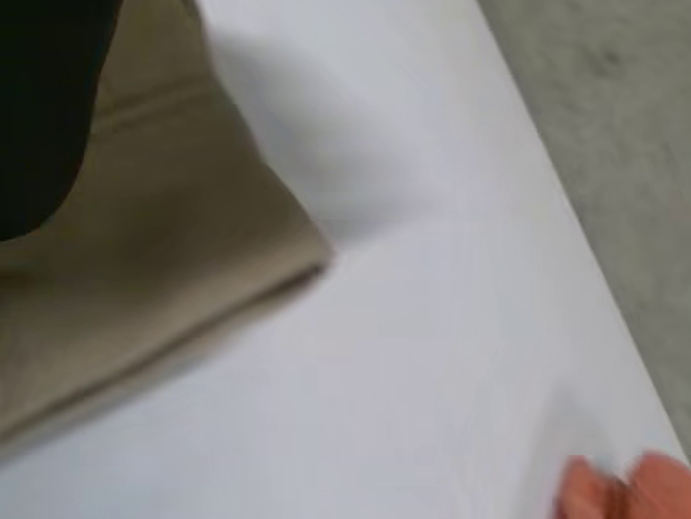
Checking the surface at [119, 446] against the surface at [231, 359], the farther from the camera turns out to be the surface at [231, 359].
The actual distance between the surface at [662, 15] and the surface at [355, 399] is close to 17.0 in.
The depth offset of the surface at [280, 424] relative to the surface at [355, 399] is -1.1 in.
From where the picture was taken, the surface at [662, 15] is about 19.9 in away.
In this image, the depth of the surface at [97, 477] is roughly 5.7 in.
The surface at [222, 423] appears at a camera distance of 6.8 in.
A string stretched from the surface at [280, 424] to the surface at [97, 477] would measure 2.1 in.
